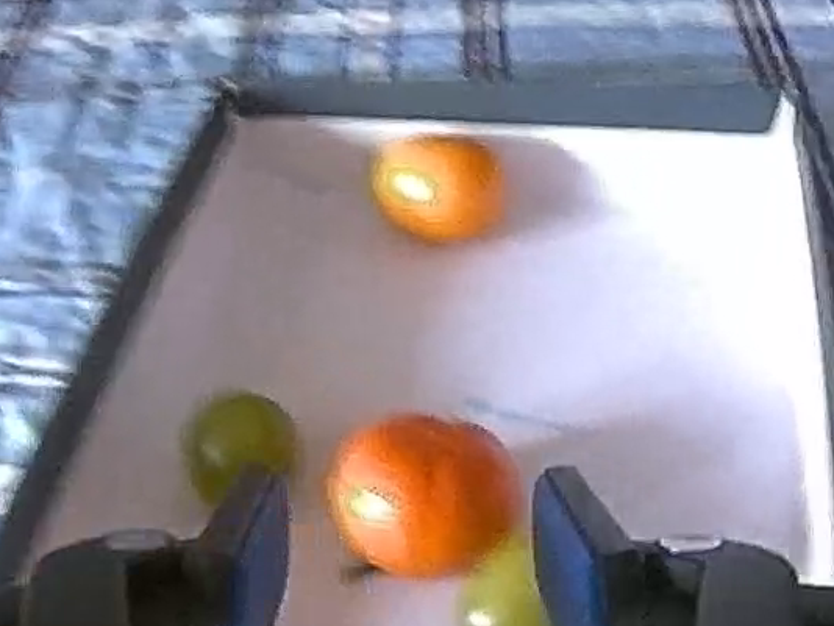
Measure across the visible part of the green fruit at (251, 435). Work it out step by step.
Physical size ~ 2.7 cm
Edge pixels: (186, 462), (291, 420)
Size in the image = sqrt((291 - 186)**2 + (462 - 420)**2) = 113 px
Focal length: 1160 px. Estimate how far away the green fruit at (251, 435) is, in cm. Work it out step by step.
Depth = focal length * physical size / size in the image = 1160 * 2.7 / 113 = 27.7 cm
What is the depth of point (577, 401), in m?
0.290
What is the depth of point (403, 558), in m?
0.238
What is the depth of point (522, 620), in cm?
22.1
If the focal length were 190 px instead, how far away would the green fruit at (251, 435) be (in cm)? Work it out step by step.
Depth = focal length * physical size / size in the image = 190 * 2.7 / 113 = 4.5 cm
